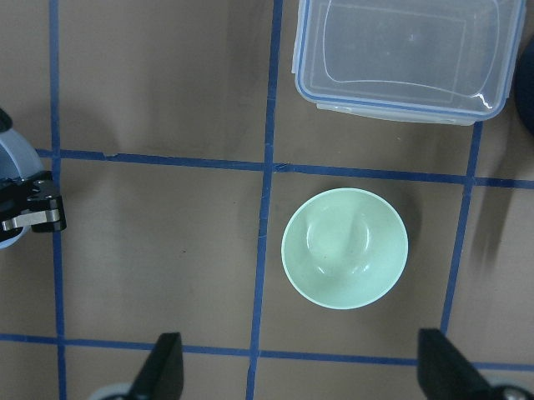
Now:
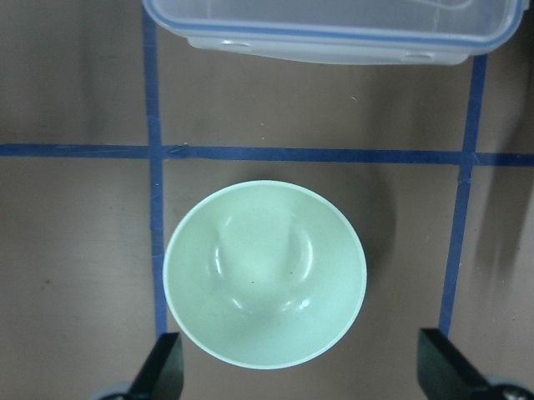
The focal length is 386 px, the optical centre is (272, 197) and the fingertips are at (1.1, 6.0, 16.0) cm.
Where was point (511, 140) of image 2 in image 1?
[497, 170]
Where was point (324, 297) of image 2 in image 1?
[376, 266]
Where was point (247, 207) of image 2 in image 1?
[328, 205]
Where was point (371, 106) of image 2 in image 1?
[410, 144]
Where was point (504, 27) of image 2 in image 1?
[495, 108]
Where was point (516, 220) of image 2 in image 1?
[499, 222]
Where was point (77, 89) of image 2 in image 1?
[221, 124]
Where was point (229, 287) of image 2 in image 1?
[311, 259]
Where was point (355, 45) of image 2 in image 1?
[412, 114]
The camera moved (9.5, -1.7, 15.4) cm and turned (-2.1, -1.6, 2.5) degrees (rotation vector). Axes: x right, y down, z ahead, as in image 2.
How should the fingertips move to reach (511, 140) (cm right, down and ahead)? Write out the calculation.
In image 1: (497, 170)
Lens distortion: small
With the camera's turn undone = (497, 170) rotated by (2.1, 1.6, -2.5) degrees = (511, 145)
Disparity in y = 145 - 140 = 5 px, too small to triangulate
Estimated depth: about 28.8 cm
Right of the camera: about 18.0 cm
Down from the camera: about -4.3 cm
From the fingertips = (right, down, depth) - fingertips = (18.0, -4.3, 28.8) - (1.1, 6.0, 16.0) = (16.9, -10.3, 12.8) cm
Would the fingertips close on that exact spot? no
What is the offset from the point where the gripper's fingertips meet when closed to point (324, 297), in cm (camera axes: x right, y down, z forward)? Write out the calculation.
In image 1: (376, 266)
Lens distortion: small
With the camera's turn undone = (376, 266) rotated by (2.1, 1.6, -2.5) degrees = (390, 247)
Disparity in x = 390 - 324 = 66 px
Pixels from centre = 390 - 272 = 118 px
Depth = (focal length * move right - pixels from centre * move ahead) / disparity = (386 * 9.5 - 118 * 15.4) / 66 = (3667 - 1817.2) / 66 = 1849.8 / 66 = 28.0 cm
Right of the camera = (x - centre x) * depth / focal length = (324 - 272) * 28.0 / 386 = 3.8 cm
Down from the camera = (y - centre y) * depth / focal length = (297 - 197) * 28.0 / 386 = 7.3 cm
From the fingertips = (right, down, depth) - fingertips = (3.8, 7.3, 28.0) - (1.1, 6.0, 16.0) = (2.7, 1.3, 12.0) cm
Would the fingertips close on that exact spot? no
